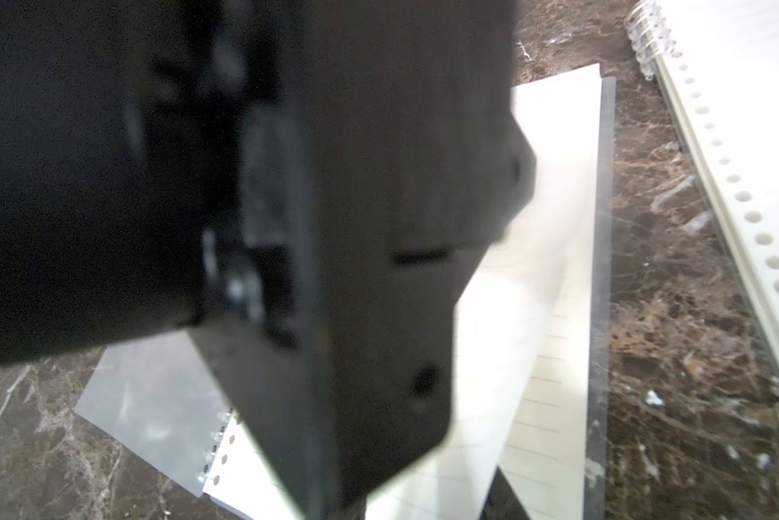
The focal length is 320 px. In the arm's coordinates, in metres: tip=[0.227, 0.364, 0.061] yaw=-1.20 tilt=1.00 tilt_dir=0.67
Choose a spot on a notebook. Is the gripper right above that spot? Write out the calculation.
Notebook: pixel (760, 67)
Where the gripper would land: (463, 459)
Error right in the picture ≈ 0.153 m
Error up in the picture ≈ 0.153 m
Picture right, in the arm's axes = (cos(yaw), sin(yaw)) = (cos(-1.20), sin(-1.20)) = (0.362, -0.932)
Picture up, in the arm's axes = (-sin(yaw), cos(yaw)) = (0.932, 0.362)
Move = error right * picture right + error up * picture up = 0.153 * (0.362, -0.932) + 0.153 * (0.932, 0.362) = (0.198, -0.087) m
Target = tip + move = (0.227, 0.364) + (0.198, -0.087) = (0.425, 0.277) m
Length of the move = sqrt(0.198^2 + (-0.087)^2) = 0.216 m
Lined up (within 0.02 m)? 0.216 >= 0.02, so no
